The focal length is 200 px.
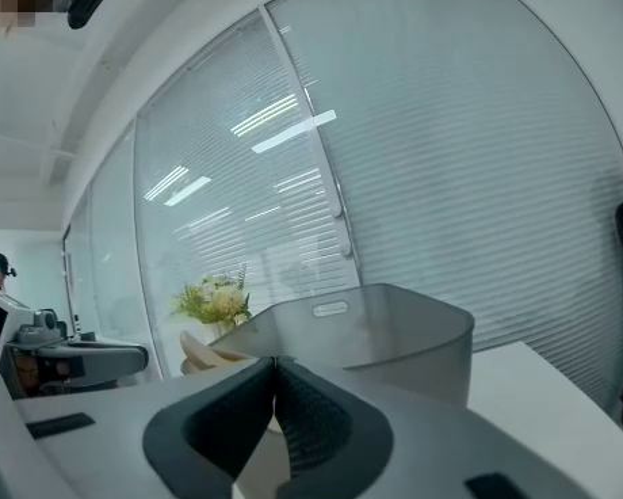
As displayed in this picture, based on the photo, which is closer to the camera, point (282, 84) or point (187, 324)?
point (282, 84)

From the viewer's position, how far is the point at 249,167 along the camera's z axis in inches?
26.20

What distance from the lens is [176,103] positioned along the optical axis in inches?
32.61

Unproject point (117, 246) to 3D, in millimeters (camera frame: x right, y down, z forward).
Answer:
(-1302, -27, 1014)

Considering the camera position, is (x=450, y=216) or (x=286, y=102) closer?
(x=450, y=216)

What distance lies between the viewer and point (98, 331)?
1.231 m

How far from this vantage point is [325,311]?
47.0 centimetres

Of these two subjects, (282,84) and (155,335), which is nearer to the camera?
(282,84)

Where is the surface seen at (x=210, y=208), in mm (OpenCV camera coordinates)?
(-389, -164, 725)

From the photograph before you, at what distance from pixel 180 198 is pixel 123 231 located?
640 mm

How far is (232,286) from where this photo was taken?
38.8cm

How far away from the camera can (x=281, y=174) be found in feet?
2.055

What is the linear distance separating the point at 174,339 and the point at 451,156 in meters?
1.294

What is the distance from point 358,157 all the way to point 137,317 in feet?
4.608

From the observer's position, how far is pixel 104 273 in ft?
3.630

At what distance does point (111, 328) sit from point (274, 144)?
181.1 centimetres

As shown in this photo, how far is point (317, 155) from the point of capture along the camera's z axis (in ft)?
1.879

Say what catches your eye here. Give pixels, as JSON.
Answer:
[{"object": "container", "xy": [386, 330]}]
